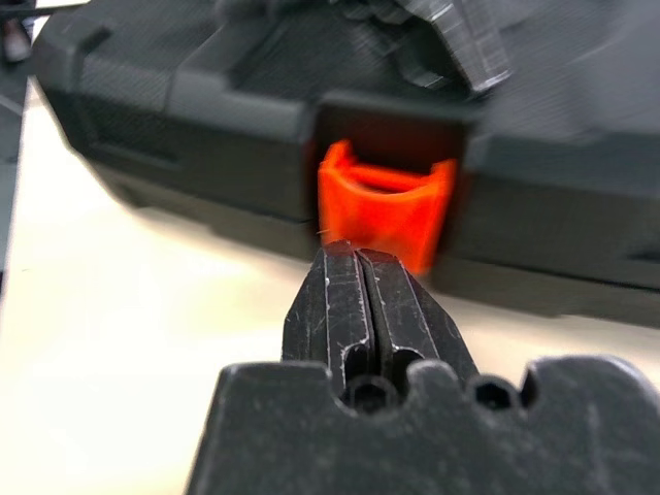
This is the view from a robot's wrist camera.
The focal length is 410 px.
Operator: From where this photo was taken, how far away is the latch at pixel (x=388, y=201) in meters? No need to be exact. Tell me briefly.
Robot: Close to 0.09 meters.
Operator: What's the spatial distance between the latch at pixel (x=388, y=201) and point (x=296, y=154) in meters? No need to be exact. Tell me briefly.
Robot: About 0.03 meters apart.
Operator: closer one? point (x=509, y=315) / point (x=326, y=279)
Answer in a sentence.
Robot: Point (x=326, y=279) is the nearer one.
Operator: ok so point (x=76, y=137) and point (x=461, y=257), which one is further away from the camera in this shot
Answer in a sentence.
Robot: It would be point (x=76, y=137).
Operator: How far off is point (x=296, y=154) from whoever took this picture in meters? No need to be exact. Answer in a sentence.
Robot: Its depth is about 0.10 meters.
Operator: Tell me how far into the scene point (x=491, y=189) sits, measured from the camera. In meters, please. No need to be exact. Tell me briefly.
Robot: Close to 0.09 meters.
Operator: From the camera, how far is point (x=293, y=88) in meters? No need to be exact. Tell me briefly.
Robot: Approximately 0.10 meters.
